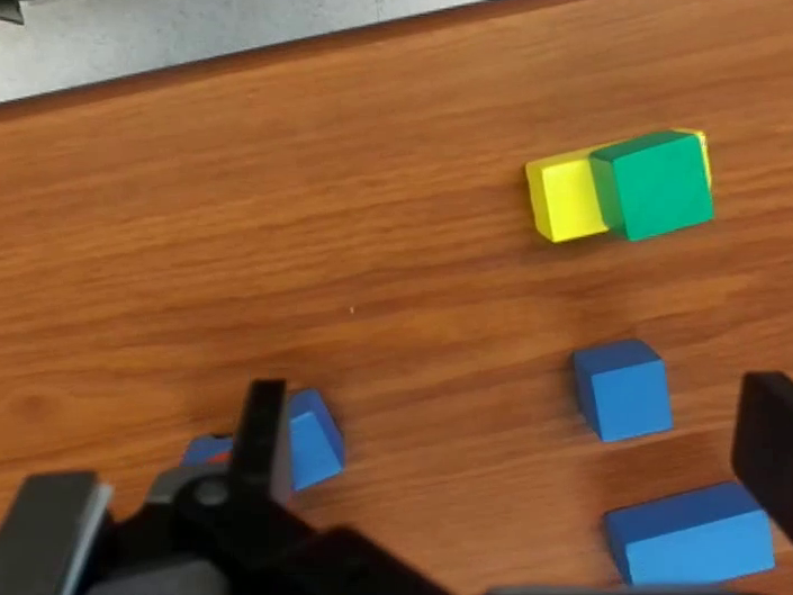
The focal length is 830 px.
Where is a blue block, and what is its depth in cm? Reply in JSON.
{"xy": [624, 399], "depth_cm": 32.8}
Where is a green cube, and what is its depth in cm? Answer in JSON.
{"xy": [649, 169], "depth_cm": 27.7}
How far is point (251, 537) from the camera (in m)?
0.104
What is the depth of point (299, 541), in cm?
9.7
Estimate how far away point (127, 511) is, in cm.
36.4
